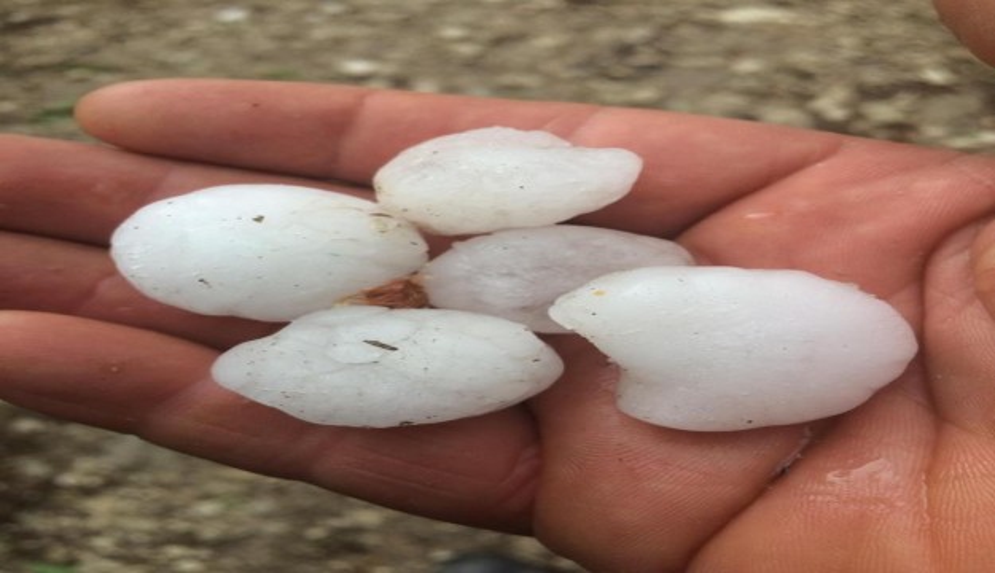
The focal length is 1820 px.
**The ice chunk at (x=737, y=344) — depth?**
The camera sees the ice chunk at (x=737, y=344) at a depth of 20.0 cm.

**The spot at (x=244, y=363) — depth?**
The camera sees the spot at (x=244, y=363) at a depth of 20.4 cm.

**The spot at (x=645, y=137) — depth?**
The camera sees the spot at (x=645, y=137) at a depth of 22.4 cm.

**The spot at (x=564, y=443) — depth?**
The camera sees the spot at (x=564, y=443) at a depth of 20.3 cm.

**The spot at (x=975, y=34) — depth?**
The camera sees the spot at (x=975, y=34) at a depth of 21.8 cm.

